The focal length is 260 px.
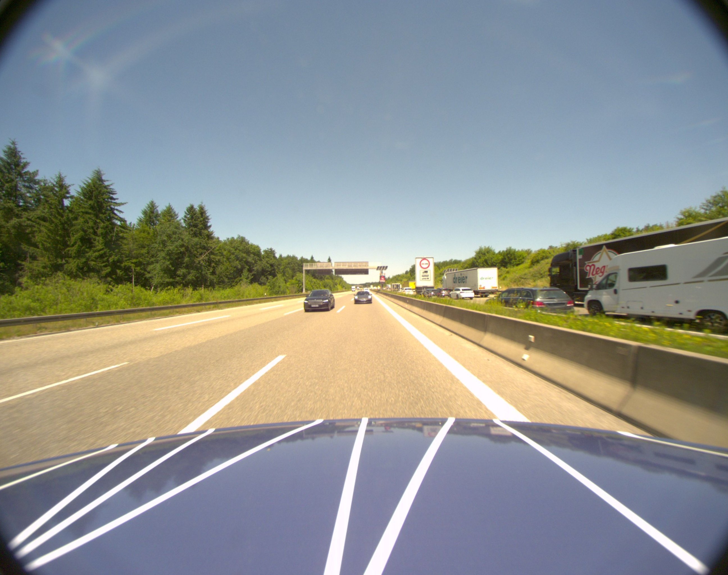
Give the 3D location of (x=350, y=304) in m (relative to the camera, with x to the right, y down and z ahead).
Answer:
(-1.60, 1.45, 26.66)

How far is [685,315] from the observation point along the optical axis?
822cm

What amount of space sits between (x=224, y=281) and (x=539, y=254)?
254ft

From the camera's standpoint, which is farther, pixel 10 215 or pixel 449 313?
pixel 10 215

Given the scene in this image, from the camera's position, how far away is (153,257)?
209 ft

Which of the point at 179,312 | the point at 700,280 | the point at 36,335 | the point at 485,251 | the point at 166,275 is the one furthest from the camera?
the point at 485,251

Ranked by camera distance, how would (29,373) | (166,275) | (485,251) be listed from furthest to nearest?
(485,251) → (166,275) → (29,373)

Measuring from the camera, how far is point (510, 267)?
175 feet

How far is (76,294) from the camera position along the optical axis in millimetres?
18143

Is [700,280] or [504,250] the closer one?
[700,280]

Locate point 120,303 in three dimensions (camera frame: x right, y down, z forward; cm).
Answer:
(-2012, 108, 2096)

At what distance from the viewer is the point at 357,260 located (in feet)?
218

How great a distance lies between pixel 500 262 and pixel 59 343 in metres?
64.2

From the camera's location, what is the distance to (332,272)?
69.9 metres

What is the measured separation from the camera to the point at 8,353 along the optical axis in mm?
7957

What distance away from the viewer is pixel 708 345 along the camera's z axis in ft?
21.8

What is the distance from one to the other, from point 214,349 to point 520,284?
45329mm

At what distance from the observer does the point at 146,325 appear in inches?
566

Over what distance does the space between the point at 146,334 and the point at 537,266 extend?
5179 cm

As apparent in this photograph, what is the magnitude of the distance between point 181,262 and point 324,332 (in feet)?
218

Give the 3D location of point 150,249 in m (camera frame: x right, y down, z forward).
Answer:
(-54.46, -10.40, 64.85)

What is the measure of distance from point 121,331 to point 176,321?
11.5 ft

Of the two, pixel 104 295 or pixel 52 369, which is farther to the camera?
pixel 104 295
